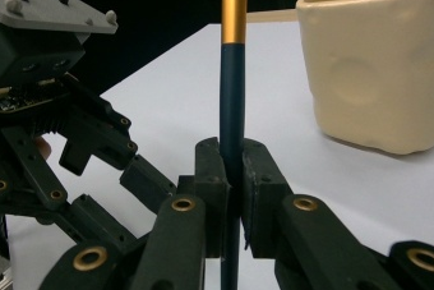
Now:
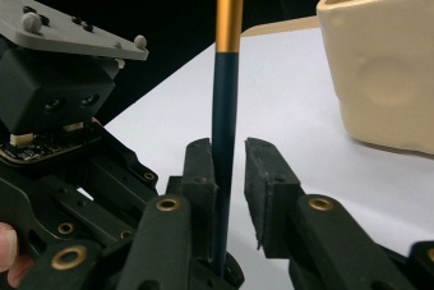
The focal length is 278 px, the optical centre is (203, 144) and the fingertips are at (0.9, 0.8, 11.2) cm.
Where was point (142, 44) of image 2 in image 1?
[112, 18]
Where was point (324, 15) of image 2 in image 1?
[302, 13]
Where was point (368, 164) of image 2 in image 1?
[335, 158]
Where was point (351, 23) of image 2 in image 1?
[325, 23]
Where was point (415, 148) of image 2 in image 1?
[376, 146]
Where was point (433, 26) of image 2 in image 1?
[395, 33]
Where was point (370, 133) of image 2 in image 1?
[338, 129]
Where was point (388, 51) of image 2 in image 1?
[356, 53]
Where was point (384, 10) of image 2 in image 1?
[355, 14]
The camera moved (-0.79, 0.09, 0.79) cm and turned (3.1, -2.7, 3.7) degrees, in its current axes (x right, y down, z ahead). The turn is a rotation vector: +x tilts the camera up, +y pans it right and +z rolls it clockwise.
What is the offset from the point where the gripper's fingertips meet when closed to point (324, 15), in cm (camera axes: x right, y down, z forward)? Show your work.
Match in image 1: (302, 13)
Lens distortion: small
With the camera's turn undone = (302, 13) rotated by (-3.1, 2.7, -3.7) degrees = (306, 22)
Disparity in x = 306 - 324 = -18 px
Pixels from centre = 306 - 203 = 103 px
Depth = (focal length * move right - pixels from centre * move ahead) / disparity = (278 * (-0.79) - 103 * 0.79) / (-18) = (-219.62 - 81.37) / (-18) = -300.99 / (-18) = 16.7 cm
Right of the camera = (x - centre x) * depth / focal length = (324 - 203) * 16.7 / 278 = 7.3 cm
Down from the camera = (y - centre y) * depth / focal length = (15 - 144) * 16.7 / 278 = -7.7 cm
Offset = (right, down, depth) - fingertips = (7.3, -7.7, 16.7) - (0.9, 0.8, 11.2) = (6.4, -8.5, 5.5) cm
Is that point where the fingertips would close? no
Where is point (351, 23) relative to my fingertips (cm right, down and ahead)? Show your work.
Match in image 1: (325, 23)
Lens distortion: small
With the camera's turn undone = (325, 23) rotated by (-3.1, 2.7, -3.7) degrees = (330, 30)
Disparity in x = 330 - 351 = -21 px
Pixels from centre = 330 - 203 = 127 px
Depth = (focal length * move right - pixels from centre * move ahead) / disparity = (278 * (-0.79) - 127 * 0.79) / (-21) = (-219.62 - 100.33) / (-21) = -319.95 / (-21) = 15.2 cm
Right of the camera = (x - centre x) * depth / focal length = (351 - 203) * 15.2 / 278 = 8.1 cm
Down from the camera = (y - centre y) * depth / focal length = (23 - 144) * 15.2 / 278 = -6.6 cm
Offset = (right, down, depth) - fingertips = (8.1, -6.6, 15.2) - (0.9, 0.8, 11.2) = (7.2, -7.4, 4.0) cm
Is that point where the fingertips would close? no
